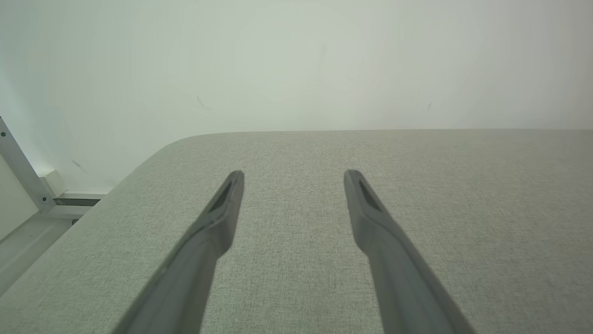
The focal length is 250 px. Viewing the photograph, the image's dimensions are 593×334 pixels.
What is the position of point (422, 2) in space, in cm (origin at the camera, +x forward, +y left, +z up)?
(53.5, -27.2, 35.5)

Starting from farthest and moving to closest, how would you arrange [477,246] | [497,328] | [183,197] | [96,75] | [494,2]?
[96,75] > [494,2] > [183,197] > [477,246] > [497,328]

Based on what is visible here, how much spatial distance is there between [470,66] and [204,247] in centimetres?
72.8

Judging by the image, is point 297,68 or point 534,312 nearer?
point 534,312

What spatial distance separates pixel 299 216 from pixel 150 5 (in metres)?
0.62

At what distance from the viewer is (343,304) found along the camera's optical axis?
0.648 feet

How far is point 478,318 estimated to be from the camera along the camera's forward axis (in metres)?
0.18

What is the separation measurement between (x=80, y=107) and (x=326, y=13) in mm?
721

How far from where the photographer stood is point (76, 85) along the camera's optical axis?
0.66 m

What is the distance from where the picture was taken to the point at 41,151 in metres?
0.77

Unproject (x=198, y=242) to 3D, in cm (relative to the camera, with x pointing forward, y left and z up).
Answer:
(7.3, 2.9, -2.2)

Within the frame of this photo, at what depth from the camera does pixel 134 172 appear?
0.41m

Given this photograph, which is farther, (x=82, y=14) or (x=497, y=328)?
(x=82, y=14)

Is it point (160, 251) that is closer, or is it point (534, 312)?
point (534, 312)

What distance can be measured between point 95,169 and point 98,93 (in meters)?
0.27

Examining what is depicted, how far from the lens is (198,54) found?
0.61 meters

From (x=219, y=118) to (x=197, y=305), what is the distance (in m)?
0.67

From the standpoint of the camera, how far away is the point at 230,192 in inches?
3.81

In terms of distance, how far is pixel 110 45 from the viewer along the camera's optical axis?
604 mm

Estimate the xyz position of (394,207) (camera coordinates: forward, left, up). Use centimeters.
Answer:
(27.9, -11.0, -4.5)

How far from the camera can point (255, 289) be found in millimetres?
210

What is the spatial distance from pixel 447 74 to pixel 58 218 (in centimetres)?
118.6

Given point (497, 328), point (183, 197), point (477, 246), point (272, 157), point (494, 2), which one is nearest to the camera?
point (497, 328)
